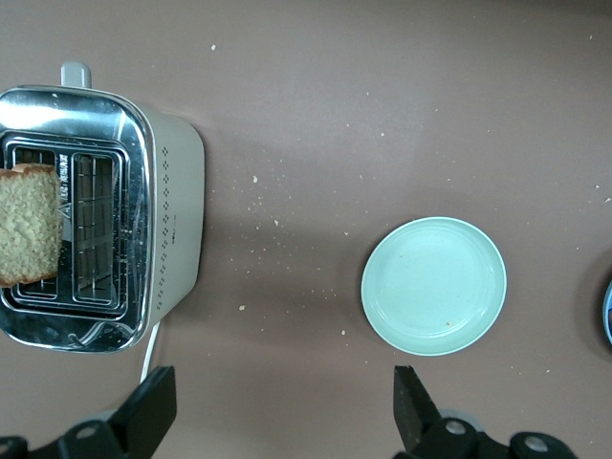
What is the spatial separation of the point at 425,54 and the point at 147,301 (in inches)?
17.45

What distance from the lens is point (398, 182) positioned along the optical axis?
19.90 inches

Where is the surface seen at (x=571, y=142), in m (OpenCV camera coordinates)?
(0.352, -0.123, 0.492)

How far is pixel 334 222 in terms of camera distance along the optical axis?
516 mm

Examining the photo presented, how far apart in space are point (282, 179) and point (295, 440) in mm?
405

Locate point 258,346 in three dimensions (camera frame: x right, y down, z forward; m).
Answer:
(-0.075, 0.168, 0.550)

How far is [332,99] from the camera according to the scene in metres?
0.488

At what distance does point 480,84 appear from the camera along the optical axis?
0.482 metres

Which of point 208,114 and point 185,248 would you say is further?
point 208,114

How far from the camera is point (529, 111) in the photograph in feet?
1.596

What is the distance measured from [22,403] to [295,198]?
1.743 feet

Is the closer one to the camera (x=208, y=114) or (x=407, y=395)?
(x=407, y=395)

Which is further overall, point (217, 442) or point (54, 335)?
point (217, 442)

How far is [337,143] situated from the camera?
49.8 centimetres

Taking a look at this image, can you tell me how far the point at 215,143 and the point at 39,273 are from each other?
0.839ft

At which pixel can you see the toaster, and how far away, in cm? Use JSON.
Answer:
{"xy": [97, 215], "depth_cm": 35.6}

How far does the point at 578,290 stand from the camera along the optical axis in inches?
20.79

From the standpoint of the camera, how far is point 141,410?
0.120 m
